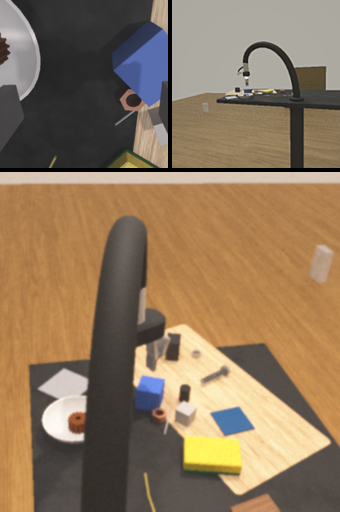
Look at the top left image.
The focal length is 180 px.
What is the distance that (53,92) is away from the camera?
0.678 feet

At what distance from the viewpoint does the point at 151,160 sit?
0.238m

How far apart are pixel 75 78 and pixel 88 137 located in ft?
0.269

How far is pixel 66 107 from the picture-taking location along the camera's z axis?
0.214 metres

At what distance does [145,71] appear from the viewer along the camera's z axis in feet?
0.440

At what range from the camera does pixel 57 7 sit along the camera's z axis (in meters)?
0.166

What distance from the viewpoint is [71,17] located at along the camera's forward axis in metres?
0.169

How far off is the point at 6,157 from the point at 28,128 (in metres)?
0.063

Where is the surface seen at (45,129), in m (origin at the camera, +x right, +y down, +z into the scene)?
(-0.047, 0.057, 0.232)

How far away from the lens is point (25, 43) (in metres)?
0.177

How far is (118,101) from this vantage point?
0.202 metres

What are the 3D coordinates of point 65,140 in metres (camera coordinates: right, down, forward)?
(-0.023, 0.073, 0.237)

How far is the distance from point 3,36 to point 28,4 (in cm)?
3.9

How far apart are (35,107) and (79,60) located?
0.080 meters

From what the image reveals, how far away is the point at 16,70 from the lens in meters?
0.193

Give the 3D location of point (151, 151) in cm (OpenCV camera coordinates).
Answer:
(9.0, 8.9, 23.0)

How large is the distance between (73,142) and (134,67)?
144 mm
